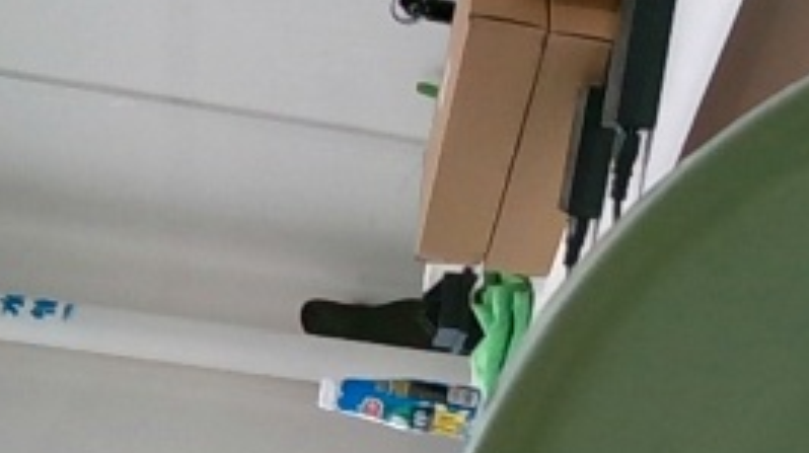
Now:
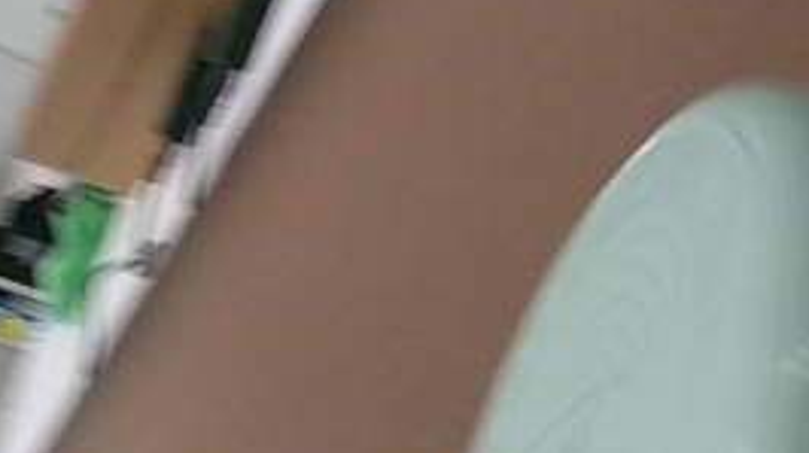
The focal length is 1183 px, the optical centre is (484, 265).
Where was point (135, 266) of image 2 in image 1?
hidden
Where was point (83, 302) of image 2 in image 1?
hidden
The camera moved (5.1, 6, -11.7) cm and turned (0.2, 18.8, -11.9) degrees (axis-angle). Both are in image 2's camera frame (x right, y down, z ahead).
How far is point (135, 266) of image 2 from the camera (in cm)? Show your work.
Same point in image 1: hidden, so can't triangulate
Depth by eye ≈ 102.9 cm
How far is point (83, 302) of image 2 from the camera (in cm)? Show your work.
Same point in image 1: hidden, so can't triangulate
Depth by eye ≈ 123.5 cm
